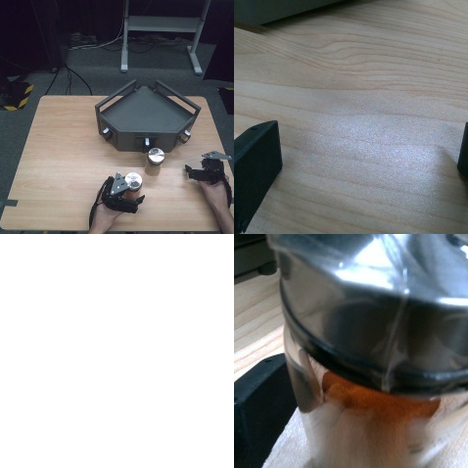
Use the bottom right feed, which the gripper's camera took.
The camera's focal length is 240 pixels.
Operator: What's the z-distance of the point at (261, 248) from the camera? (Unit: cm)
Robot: 20.1 cm.
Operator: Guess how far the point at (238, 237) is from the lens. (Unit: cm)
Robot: 18.2 cm.
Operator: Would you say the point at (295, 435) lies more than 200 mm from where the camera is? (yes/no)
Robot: No.
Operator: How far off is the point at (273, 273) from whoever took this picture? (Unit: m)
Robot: 0.207 m.
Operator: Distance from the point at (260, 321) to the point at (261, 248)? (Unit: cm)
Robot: 7.5 cm.
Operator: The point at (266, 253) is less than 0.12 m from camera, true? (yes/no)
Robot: No.
